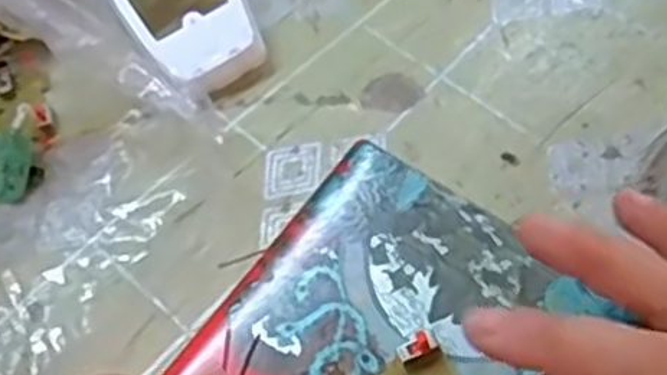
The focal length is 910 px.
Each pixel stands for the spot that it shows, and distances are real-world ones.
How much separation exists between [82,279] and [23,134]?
79 mm

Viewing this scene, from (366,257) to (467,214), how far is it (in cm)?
3.6

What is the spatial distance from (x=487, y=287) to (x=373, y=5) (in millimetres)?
222

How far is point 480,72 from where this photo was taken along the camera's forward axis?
0.431 meters

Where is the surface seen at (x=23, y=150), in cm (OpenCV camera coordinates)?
(-14.2, -1.7, 43.2)

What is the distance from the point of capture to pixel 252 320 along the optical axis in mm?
286

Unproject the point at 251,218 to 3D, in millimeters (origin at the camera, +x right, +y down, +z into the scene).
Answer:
(-36, 14, 411)

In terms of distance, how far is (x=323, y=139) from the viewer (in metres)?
0.425

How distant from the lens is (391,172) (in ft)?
0.999

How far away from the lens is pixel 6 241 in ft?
1.375

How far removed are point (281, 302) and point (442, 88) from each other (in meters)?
0.178

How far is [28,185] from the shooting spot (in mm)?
431

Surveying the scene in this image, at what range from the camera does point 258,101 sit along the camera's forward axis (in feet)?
1.444

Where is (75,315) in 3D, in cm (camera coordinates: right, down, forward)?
(-10.8, 5.4, 39.6)

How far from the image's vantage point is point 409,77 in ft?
1.432

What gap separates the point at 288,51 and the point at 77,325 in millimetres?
162

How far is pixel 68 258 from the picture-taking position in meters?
0.410
